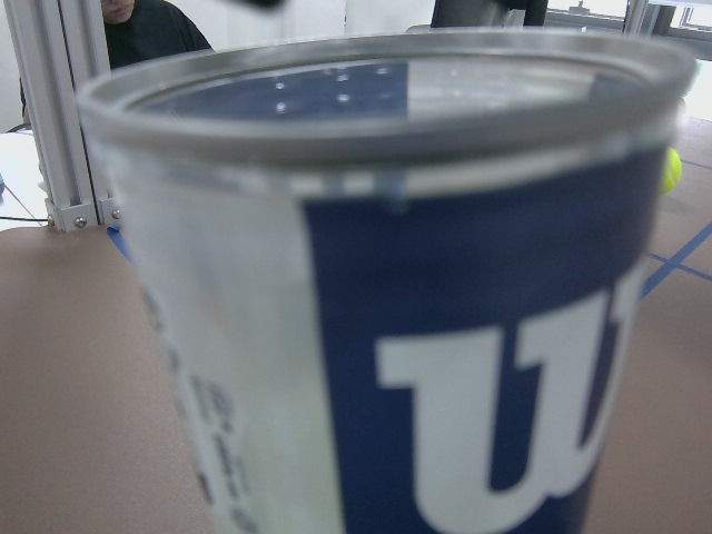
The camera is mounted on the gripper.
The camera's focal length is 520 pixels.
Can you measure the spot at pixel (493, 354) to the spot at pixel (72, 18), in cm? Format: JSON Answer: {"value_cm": 43.1}
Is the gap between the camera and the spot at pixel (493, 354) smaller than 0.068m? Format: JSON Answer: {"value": false}
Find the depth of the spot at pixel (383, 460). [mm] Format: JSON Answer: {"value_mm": 102}
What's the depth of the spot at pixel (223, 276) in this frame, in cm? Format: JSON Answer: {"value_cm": 9.8}
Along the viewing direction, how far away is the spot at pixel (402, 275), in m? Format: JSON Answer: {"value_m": 0.093}
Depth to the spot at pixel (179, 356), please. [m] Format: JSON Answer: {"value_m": 0.119}
